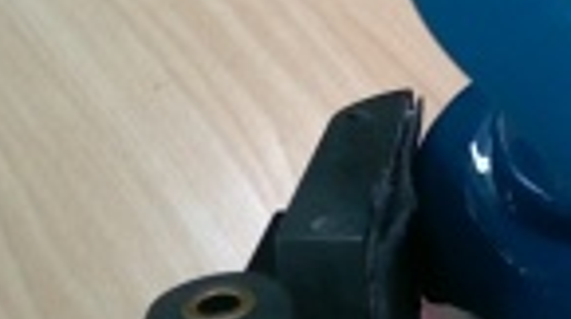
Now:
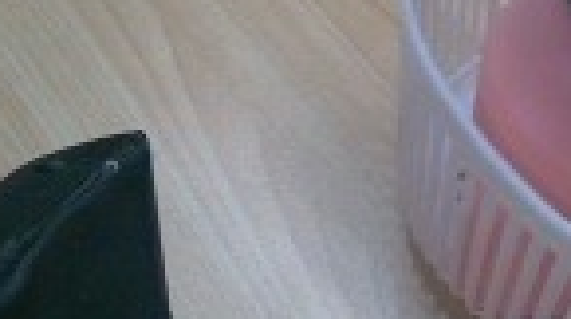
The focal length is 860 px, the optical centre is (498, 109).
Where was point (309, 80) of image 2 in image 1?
hidden
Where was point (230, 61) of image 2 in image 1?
hidden
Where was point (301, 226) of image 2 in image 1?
hidden
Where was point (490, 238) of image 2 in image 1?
out of view
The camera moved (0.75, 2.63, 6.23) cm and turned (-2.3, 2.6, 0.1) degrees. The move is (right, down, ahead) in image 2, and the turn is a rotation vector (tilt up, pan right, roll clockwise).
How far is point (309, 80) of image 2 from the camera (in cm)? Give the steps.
Same point in image 1: hidden, so can't triangulate
Depth by eye: about 29.6 cm
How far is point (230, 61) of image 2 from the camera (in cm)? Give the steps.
Same point in image 1: hidden, so can't triangulate
Depth by eye: about 29.9 cm
